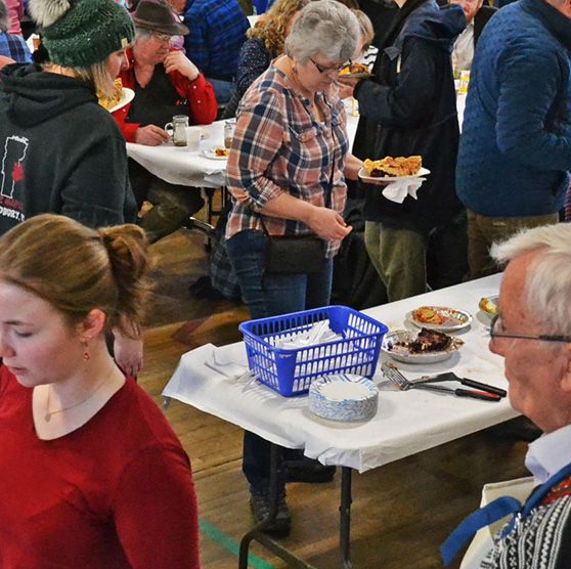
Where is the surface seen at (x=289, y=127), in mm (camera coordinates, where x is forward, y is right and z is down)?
(3583, 10, -436)

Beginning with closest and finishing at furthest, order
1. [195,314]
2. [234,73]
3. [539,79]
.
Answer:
1. [539,79]
2. [195,314]
3. [234,73]

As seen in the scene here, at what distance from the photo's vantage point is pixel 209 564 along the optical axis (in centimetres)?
380

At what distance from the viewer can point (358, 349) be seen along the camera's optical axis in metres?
3.30

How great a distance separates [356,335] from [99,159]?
78 centimetres

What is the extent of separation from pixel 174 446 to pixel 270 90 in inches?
73.5

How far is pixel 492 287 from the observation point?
4.04 meters

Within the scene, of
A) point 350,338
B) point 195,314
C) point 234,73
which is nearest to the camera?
point 350,338

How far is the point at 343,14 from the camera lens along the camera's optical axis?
3.55 meters

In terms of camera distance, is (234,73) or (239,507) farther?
(234,73)

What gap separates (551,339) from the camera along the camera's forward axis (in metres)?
1.53

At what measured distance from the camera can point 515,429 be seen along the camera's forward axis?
4.66 metres

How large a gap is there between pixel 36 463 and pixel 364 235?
3168 millimetres

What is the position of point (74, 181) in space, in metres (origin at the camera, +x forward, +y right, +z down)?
(3.14, -0.51, -0.25)

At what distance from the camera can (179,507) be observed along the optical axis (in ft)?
5.89

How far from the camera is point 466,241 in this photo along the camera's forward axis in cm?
520

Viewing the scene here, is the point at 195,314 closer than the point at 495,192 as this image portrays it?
No

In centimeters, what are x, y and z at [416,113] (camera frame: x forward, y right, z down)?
(434, 44, -58)

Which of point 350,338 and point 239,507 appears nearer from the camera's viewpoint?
point 350,338

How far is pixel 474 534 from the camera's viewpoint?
172 centimetres

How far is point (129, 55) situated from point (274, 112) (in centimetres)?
232

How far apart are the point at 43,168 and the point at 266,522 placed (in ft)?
4.08

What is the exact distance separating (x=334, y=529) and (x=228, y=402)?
3.00 ft
